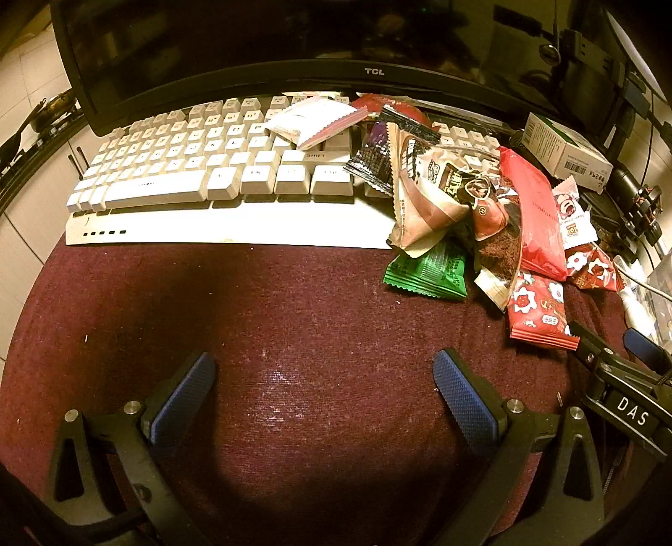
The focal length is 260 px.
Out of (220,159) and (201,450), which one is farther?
(220,159)

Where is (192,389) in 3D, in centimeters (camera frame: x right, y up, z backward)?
(-5.1, -4.4, -8.5)

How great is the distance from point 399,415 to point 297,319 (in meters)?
0.065

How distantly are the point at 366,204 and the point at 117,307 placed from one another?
17.6cm

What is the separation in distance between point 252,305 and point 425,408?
0.097 meters

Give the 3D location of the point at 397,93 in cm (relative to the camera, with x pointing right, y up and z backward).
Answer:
(7.2, 18.0, -20.2)

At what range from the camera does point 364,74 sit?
0.187 meters

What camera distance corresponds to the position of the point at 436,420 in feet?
0.309

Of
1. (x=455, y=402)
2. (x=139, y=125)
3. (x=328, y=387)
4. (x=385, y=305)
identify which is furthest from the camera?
(x=139, y=125)

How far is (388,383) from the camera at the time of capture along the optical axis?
105 millimetres

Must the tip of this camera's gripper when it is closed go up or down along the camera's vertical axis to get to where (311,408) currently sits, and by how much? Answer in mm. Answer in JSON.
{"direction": "down", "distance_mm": 21}

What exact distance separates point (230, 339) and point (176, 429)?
5.5cm

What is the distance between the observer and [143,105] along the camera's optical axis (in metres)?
0.189

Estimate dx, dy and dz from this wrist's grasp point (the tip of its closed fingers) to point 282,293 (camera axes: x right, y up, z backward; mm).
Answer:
(-21, 26, -1)

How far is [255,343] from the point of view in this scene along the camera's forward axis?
11.6cm

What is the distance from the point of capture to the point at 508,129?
8.17 inches

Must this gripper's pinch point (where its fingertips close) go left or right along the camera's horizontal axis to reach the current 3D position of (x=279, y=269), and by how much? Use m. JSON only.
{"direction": "left", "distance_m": 0.024}

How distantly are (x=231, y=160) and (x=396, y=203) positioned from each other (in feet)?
0.382

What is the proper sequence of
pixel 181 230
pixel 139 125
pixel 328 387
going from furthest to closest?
pixel 139 125 → pixel 181 230 → pixel 328 387

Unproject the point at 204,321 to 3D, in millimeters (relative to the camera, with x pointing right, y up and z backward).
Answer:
(-62, -23, -122)

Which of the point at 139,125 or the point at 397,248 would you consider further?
the point at 139,125

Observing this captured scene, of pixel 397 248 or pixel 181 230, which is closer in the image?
pixel 397 248

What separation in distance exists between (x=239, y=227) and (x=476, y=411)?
156 millimetres

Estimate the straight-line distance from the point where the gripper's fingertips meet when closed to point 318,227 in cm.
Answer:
6.9

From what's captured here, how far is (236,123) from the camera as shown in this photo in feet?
0.590

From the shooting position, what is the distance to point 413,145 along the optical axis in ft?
0.411

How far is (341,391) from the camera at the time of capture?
10.4 centimetres
